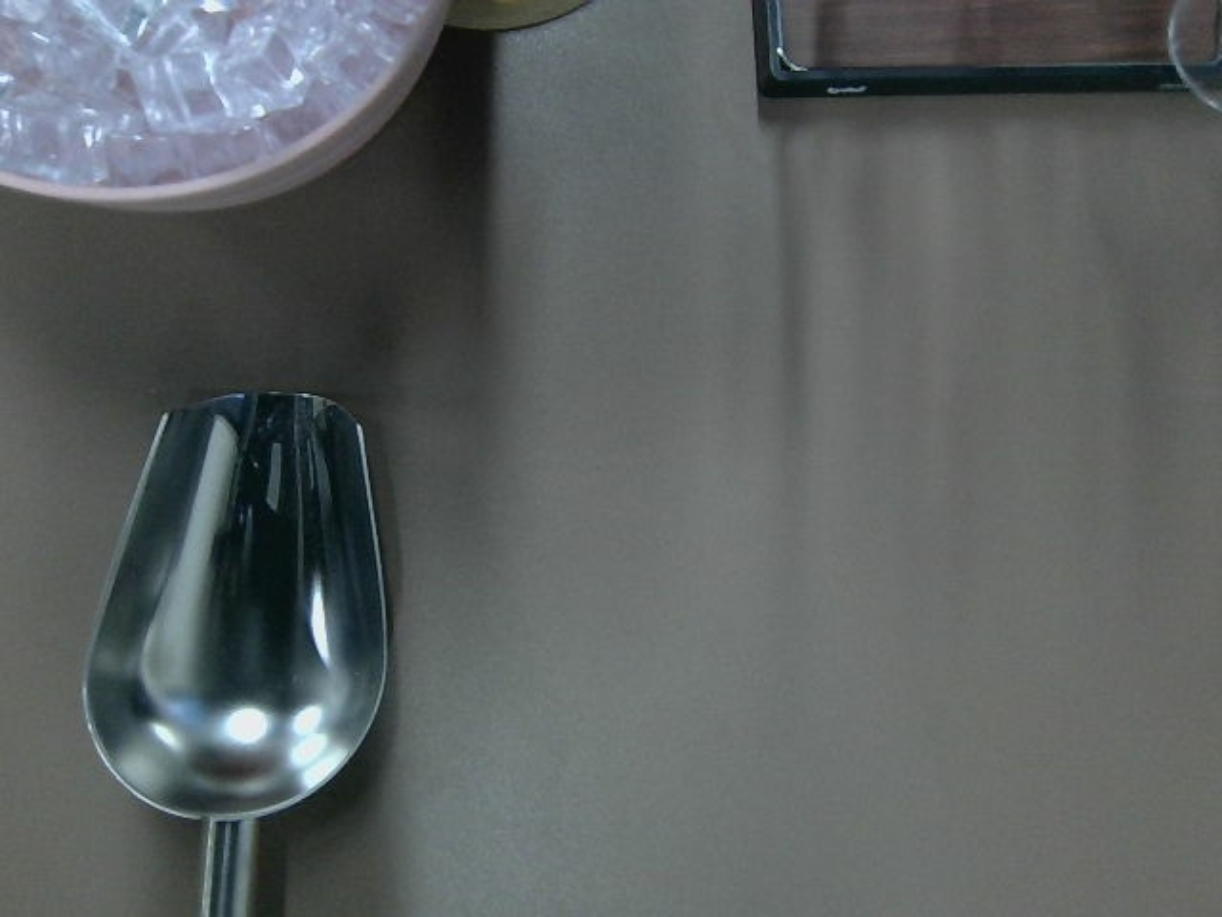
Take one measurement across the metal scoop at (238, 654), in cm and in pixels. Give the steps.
Physical size ≈ 14.8 cm
Endpoints: (191, 816), (315, 398)
Size in the image = sqrt((315 - 191)^2 + (816 - 398)^2) = 436 px
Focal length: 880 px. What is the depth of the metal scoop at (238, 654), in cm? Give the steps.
Depth = focal length * physical size / size in the image = 880 * 14.8 / 436 = 29.9 cm
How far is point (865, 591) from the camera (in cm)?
35.6
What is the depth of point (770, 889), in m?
0.349
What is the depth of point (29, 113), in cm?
25.6
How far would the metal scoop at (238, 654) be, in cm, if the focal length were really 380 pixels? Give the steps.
Depth = focal length * physical size / size in the image = 380 * 14.8 / 436 = 12.9 cm
